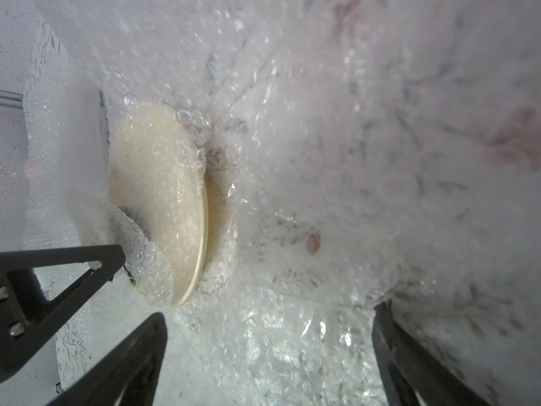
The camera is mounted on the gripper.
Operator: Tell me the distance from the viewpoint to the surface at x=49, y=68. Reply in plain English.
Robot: About 40.5 cm.
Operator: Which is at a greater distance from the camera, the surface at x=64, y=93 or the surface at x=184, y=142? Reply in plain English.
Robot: the surface at x=64, y=93
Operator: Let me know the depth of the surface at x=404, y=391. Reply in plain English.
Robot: Somewhere near 8.2 cm.
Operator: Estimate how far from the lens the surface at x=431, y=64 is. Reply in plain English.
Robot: About 8.1 cm from the camera.
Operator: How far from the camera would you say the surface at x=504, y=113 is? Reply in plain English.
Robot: About 7.1 cm from the camera.
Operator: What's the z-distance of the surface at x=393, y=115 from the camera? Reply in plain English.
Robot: It's 9.0 cm away.
